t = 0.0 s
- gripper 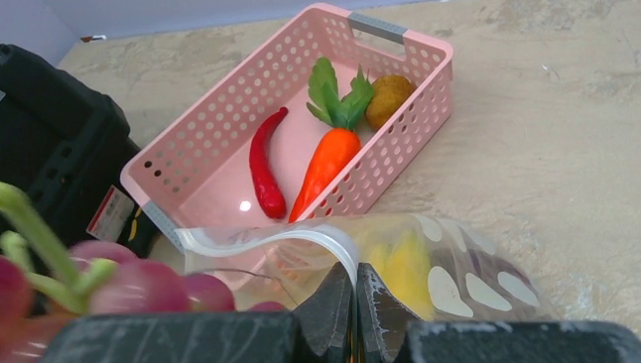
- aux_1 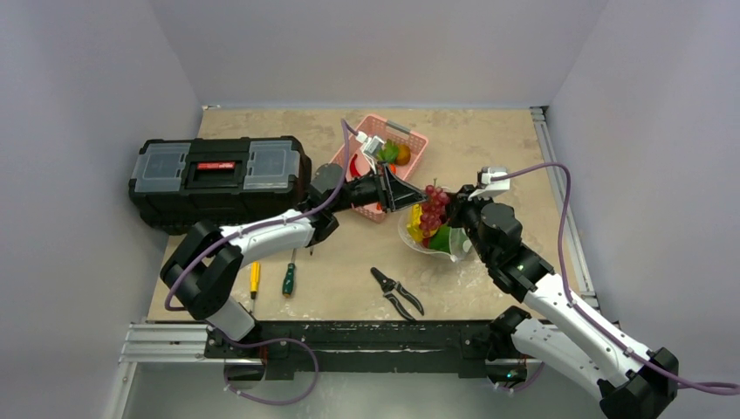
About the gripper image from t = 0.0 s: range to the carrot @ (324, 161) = 421 mm
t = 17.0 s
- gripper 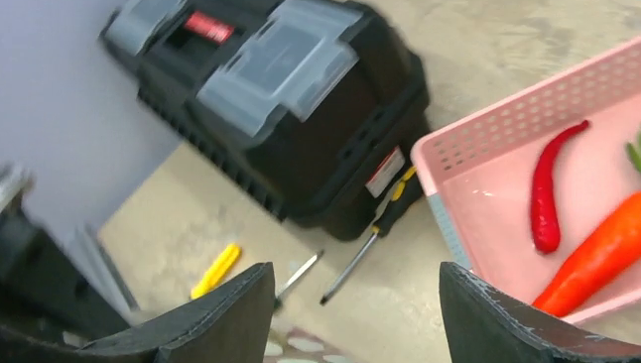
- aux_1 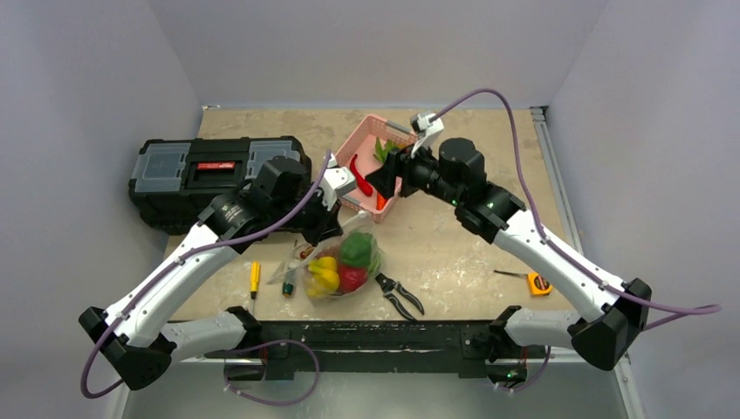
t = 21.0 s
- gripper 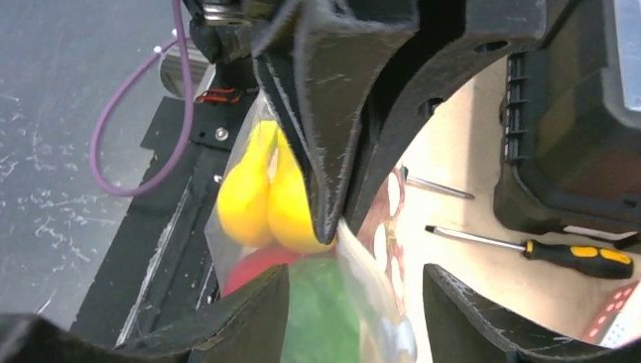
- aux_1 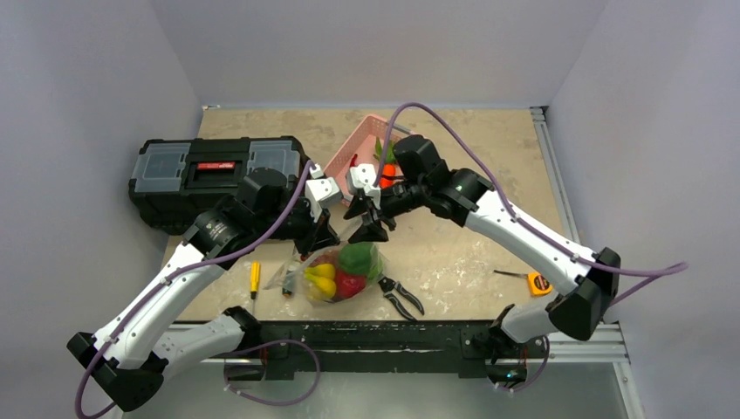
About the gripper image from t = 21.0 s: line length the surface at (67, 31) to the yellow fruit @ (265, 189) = 434 mm
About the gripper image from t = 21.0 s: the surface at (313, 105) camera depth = 110 mm
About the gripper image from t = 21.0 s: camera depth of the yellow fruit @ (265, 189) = 260 mm
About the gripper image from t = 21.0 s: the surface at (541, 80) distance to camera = 342 mm
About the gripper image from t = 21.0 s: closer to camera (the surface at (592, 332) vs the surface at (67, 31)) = the surface at (592, 332)
